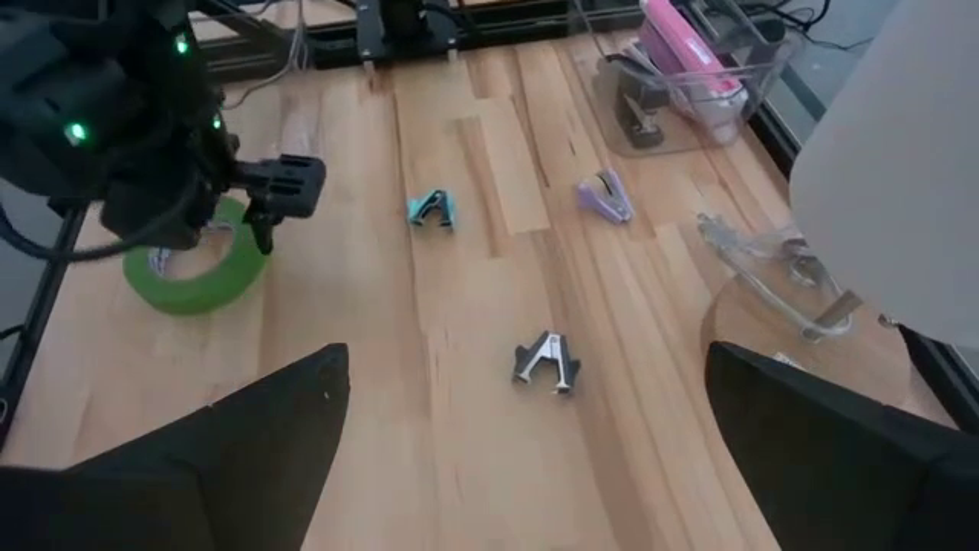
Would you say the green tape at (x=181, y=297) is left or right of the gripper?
left
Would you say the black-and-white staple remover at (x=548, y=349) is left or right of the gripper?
right
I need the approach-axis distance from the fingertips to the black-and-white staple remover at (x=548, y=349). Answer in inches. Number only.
10.1
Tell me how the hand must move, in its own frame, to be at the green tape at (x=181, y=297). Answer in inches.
10.8 to the left, 4.3 down and 11.7 forward
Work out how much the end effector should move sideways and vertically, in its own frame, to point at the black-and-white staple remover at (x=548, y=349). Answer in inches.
1.5 to the right and 5.4 down
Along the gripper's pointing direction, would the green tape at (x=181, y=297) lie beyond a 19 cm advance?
Yes.
